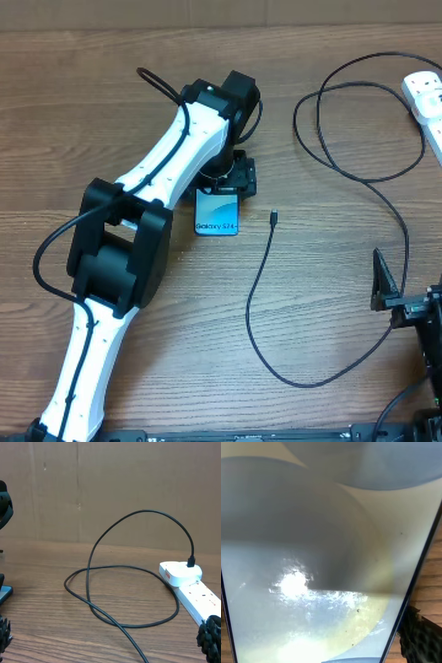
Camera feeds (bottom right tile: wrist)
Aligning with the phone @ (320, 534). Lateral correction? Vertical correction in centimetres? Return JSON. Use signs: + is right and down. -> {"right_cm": 0.7, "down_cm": -4.6}
